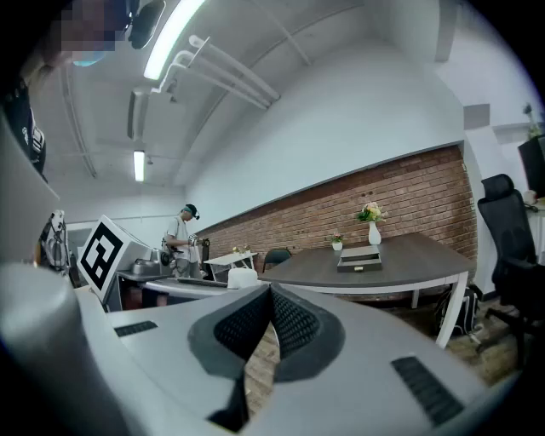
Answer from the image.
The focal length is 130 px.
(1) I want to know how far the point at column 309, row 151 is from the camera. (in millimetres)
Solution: That's 1220 millimetres.
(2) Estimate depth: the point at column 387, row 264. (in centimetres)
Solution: Looks like 52.3 centimetres.
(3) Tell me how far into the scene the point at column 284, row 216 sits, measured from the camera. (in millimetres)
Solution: Approximately 1614 millimetres.
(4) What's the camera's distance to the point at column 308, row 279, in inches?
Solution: Maybe 26.1 inches.
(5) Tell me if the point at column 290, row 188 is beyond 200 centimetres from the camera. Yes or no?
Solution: No
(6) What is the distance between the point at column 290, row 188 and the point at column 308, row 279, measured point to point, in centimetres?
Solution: The distance is about 99.5 centimetres.
